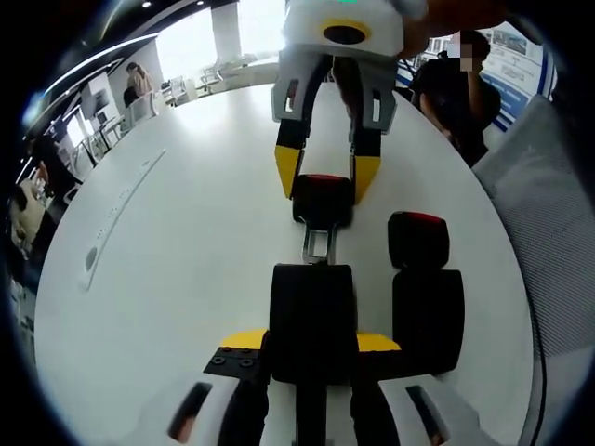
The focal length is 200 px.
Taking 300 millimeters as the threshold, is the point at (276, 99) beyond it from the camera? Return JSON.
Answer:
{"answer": false}
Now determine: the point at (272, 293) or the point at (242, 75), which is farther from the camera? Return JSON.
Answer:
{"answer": "point at (242, 75)"}
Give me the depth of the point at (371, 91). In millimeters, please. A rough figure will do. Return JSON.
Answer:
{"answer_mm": 114}
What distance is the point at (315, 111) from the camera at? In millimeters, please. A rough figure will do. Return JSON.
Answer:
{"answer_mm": 332}
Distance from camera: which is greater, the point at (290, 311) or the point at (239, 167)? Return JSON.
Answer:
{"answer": "point at (239, 167)"}
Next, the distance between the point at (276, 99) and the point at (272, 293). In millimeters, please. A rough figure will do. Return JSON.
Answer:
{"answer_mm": 139}
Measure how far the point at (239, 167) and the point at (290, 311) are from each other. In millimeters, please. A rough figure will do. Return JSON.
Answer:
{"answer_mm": 197}
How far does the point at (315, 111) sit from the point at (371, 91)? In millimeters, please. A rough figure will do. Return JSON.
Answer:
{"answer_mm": 258}
